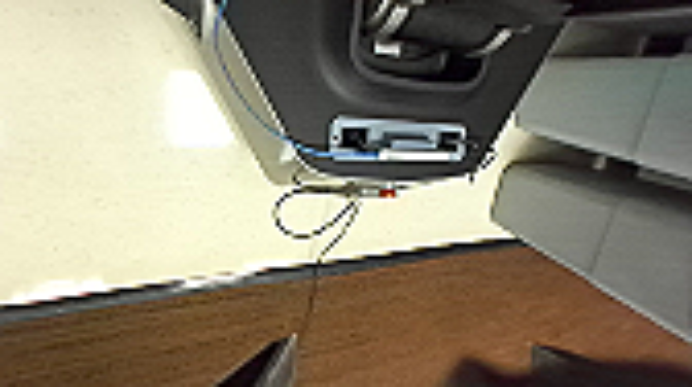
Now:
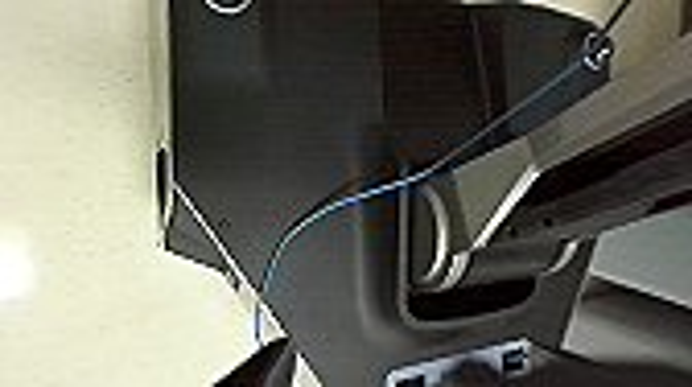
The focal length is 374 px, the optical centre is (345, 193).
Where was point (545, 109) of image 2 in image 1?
out of view
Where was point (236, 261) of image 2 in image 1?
out of view
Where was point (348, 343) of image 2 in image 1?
[301, 77]
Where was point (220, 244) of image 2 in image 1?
out of view
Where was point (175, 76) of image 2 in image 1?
out of view
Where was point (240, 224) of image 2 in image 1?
out of view
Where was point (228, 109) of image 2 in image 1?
out of view
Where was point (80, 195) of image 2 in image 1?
out of view
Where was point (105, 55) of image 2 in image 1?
out of view
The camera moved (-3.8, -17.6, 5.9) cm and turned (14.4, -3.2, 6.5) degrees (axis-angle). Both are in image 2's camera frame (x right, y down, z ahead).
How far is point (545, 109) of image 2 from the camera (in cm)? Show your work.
Same point in image 1: out of view, so can't triangulate
Depth by eye ~ 53.6 cm
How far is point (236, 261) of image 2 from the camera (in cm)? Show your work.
Same point in image 1: out of view, so can't triangulate
Depth by eye ~ 36.5 cm
